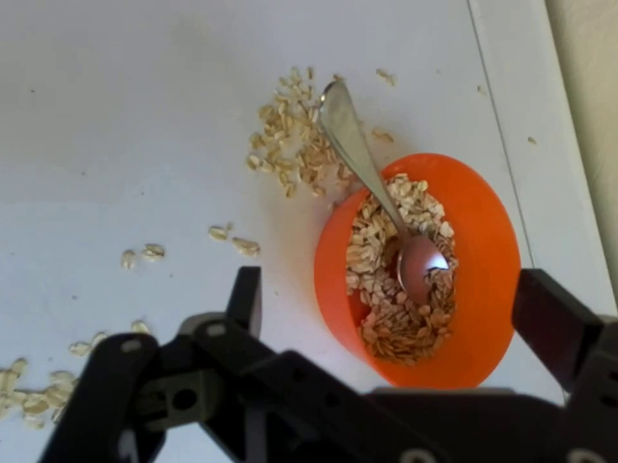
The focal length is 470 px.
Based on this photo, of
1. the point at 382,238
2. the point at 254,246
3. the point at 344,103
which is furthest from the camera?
the point at 382,238

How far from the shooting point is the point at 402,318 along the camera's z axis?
0.28 m

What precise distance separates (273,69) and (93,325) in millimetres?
156

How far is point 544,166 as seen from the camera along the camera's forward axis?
1.178ft

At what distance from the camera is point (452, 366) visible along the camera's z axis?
0.848ft

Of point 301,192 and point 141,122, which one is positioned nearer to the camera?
point 141,122

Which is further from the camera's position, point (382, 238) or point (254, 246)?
point (382, 238)

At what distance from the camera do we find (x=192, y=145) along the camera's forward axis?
22.7 cm

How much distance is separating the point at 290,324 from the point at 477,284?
0.12 m

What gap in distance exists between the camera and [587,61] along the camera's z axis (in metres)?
0.41

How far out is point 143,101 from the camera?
0.715ft

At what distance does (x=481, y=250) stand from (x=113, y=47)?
0.22m

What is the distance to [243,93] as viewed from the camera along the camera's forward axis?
0.24m

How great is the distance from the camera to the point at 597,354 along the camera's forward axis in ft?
0.33

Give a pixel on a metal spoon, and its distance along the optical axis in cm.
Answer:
(355,151), 19.6 cm

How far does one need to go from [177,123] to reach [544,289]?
171 mm

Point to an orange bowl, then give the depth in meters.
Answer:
(486,257), 0.276 meters

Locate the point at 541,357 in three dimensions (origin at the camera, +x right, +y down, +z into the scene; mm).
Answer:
(70, 38, 145)

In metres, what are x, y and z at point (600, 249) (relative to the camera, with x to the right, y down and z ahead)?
(0.230, 0.015, 0.380)
